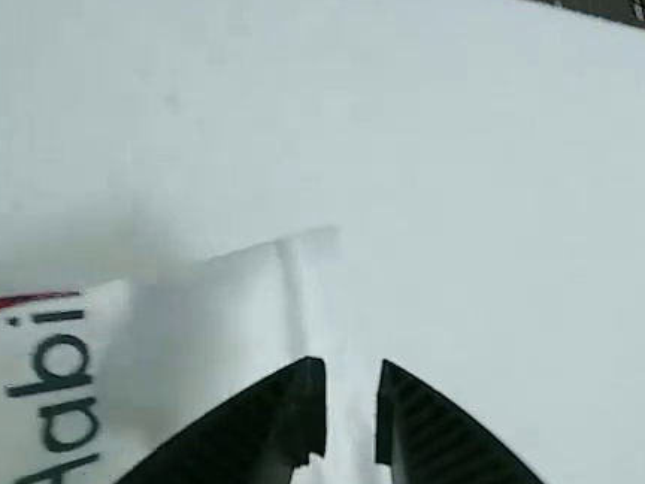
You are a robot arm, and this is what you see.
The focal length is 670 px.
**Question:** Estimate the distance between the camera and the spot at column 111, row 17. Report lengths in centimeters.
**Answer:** 26.8

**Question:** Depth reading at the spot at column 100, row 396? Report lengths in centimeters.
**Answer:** 15.8

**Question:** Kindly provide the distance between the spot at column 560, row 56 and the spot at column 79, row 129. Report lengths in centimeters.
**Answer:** 23.6

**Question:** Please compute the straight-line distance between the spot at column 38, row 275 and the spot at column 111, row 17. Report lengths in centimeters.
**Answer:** 10.5

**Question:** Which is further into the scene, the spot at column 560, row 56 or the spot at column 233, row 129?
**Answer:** spot at column 560, row 56

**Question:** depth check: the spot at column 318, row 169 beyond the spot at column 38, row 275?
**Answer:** yes

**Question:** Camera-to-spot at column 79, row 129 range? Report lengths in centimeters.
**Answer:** 24.9

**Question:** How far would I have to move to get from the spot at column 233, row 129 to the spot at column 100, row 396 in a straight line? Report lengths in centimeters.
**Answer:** 13.8

